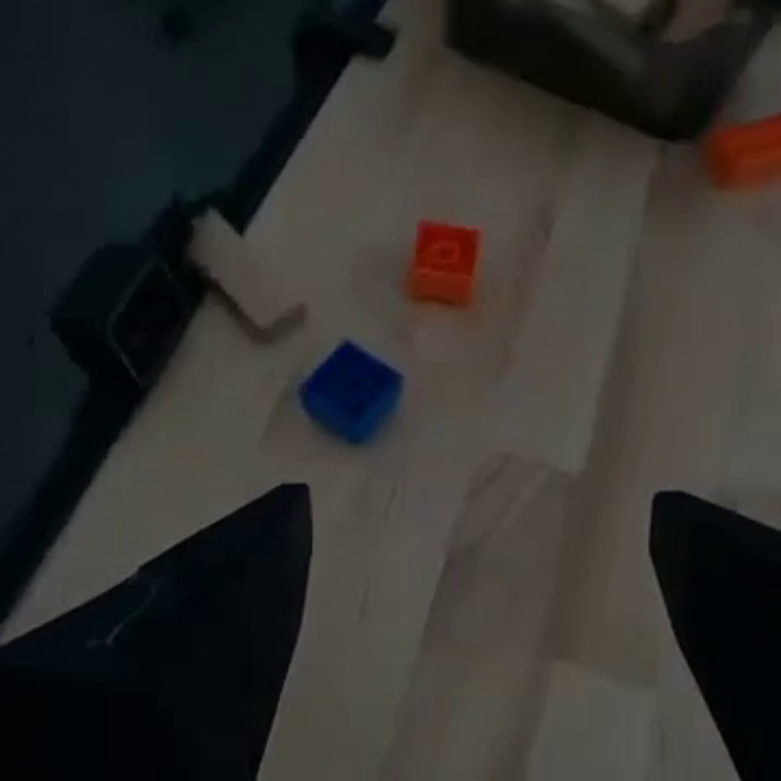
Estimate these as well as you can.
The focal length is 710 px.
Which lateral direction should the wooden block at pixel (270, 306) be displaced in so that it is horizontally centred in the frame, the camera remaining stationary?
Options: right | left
right
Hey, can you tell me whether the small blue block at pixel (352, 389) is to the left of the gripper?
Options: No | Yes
Yes
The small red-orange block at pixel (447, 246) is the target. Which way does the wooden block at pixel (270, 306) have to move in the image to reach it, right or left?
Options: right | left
right
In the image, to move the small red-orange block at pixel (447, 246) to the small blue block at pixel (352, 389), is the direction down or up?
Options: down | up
down
